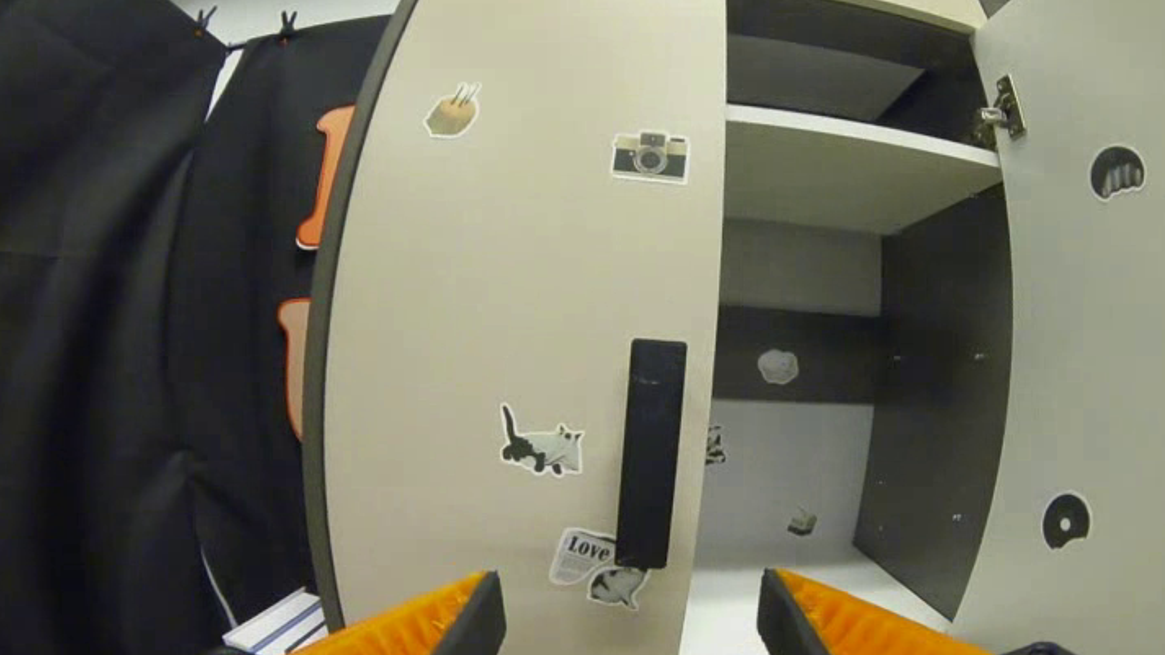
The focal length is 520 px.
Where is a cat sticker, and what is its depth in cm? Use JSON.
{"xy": [533, 450], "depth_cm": 31.1}
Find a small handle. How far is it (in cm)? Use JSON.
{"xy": [657, 355], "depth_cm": 28.1}
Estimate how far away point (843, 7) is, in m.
0.356
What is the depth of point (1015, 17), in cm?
26.1
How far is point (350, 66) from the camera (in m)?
0.816
